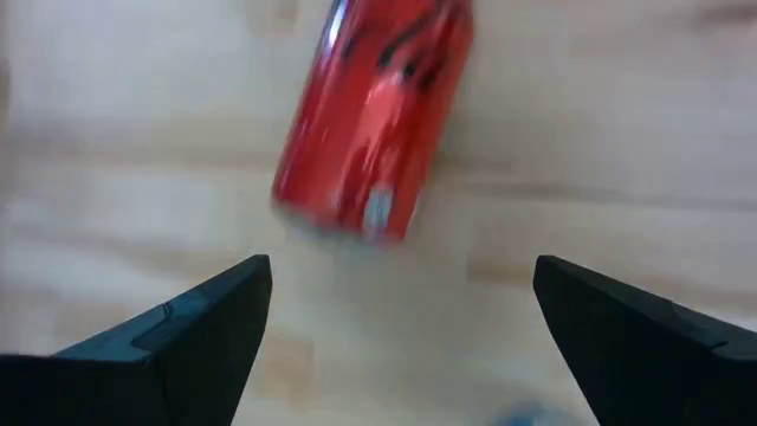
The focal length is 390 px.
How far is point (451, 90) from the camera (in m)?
0.166
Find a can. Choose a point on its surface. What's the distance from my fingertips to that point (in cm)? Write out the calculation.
Where the fingertips would meet: pixel (415, 277), depth ≈ 10.9 cm
Can: pixel (377, 118), depth ≈ 15.1 cm
Ahead = object depth - fingertip depth = 15.1 - 10.9 = 4.2 cm
Right of the fingertips ≈ -1.0 cm
Down from the fingertips ≈ -5.5 cm
Distance = √(ahead² + right² + down²) = √(4.2² + (-1.0)² + (-5.5)²) = 7.0 cm
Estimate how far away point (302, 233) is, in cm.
22.9
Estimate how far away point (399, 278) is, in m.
0.209
